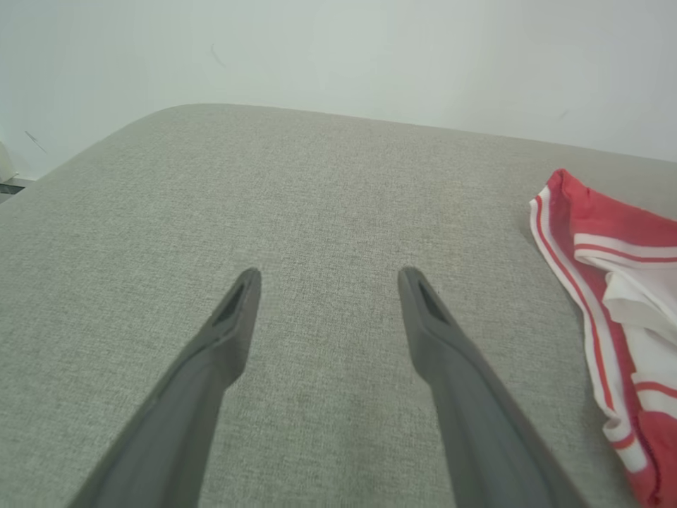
Q: Which is nearest the camera out of the garment at (671,317) and the spot at (416,62)?
A: the garment at (671,317)
Q: When you look at this picture and think about how far things are from the camera, which would you say is nearer, the spot at (95,410) or the spot at (418,324)?
A: the spot at (418,324)
Q: Need depth of the spot at (10,395) from the camera.
A: 14.2 cm
Q: How long would a straight line from the garment at (671,317) to the spot at (203,82) be?
A: 67.7 cm
